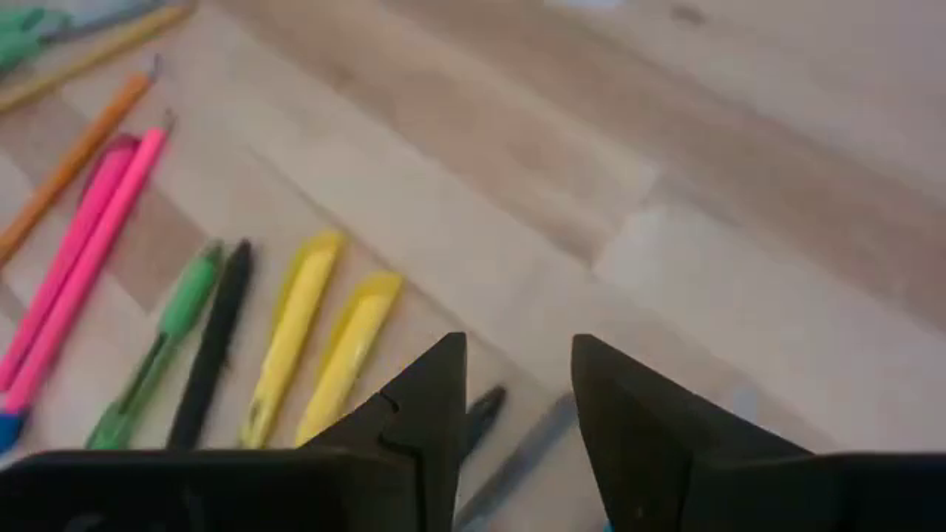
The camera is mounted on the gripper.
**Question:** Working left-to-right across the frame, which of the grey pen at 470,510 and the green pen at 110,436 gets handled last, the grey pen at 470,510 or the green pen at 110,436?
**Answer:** the grey pen

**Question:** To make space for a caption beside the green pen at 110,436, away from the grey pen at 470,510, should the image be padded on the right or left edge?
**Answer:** left

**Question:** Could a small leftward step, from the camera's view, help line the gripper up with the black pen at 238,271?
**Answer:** yes

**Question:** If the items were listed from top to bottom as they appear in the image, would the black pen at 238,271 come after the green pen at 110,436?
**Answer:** no

